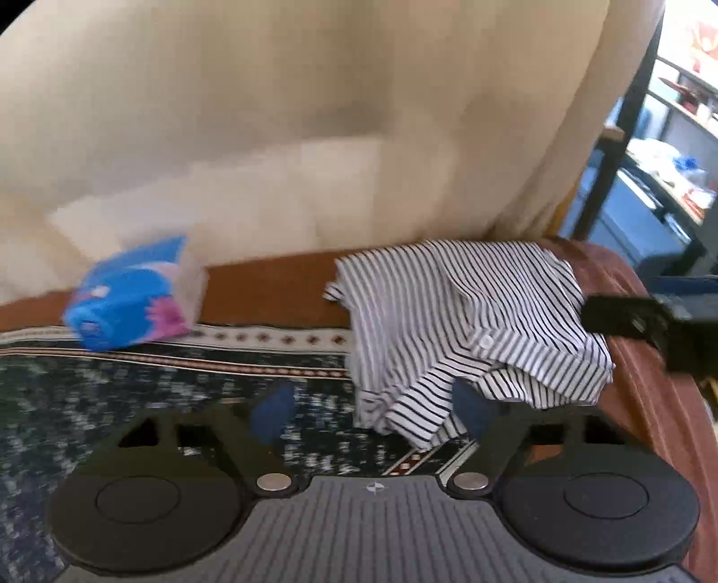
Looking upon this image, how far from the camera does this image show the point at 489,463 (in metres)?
0.07

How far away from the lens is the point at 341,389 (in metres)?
0.23

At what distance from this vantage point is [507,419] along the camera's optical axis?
3.24 inches

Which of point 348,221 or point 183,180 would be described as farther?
point 348,221

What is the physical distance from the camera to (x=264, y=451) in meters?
0.07

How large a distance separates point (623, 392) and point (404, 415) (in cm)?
20.7

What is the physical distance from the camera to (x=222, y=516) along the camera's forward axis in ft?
0.16

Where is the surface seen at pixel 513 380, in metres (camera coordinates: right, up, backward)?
(0.093, -0.045, -0.203)

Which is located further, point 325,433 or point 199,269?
point 199,269

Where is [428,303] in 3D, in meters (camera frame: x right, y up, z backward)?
(0.041, 0.006, -0.238)

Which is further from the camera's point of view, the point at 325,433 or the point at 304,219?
the point at 304,219

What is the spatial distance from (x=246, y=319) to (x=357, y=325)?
11.1 centimetres

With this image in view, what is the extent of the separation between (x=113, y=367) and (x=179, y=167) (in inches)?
7.29

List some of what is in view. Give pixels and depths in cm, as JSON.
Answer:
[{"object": "cream curtain", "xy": [314, 112], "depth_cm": 22.0}, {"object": "blue tissue pack", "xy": [130, 296], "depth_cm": 20.6}, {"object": "patterned blanket", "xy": [135, 395], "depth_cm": 21.8}]

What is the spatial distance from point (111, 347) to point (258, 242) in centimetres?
17.8

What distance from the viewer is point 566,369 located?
204mm

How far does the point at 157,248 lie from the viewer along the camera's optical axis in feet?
0.85

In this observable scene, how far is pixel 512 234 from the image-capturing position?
34.5 cm
